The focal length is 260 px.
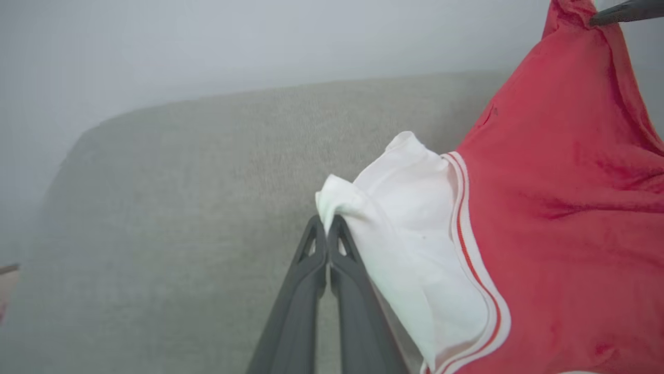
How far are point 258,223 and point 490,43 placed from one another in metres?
0.564

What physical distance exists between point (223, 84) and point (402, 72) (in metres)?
0.349

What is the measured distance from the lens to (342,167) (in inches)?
10.21

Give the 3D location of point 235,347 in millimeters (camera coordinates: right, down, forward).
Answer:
(-69, 121, 179)

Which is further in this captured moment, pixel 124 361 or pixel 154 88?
pixel 154 88

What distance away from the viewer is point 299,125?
0.976ft

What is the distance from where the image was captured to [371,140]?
0.281 m

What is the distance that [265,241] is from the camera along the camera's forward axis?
22.0cm

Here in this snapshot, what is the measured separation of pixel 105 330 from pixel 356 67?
49.9 centimetres

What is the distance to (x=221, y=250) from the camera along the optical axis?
21.7cm

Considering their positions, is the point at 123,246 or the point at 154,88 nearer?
the point at 123,246

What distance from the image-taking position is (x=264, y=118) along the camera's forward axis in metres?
0.308

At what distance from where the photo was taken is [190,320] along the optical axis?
189 mm

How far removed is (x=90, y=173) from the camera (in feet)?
0.913

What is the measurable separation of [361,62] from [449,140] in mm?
278

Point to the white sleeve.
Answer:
(404,208)

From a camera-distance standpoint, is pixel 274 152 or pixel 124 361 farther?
pixel 274 152

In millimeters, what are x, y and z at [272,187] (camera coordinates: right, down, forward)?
(-57, 9, 249)
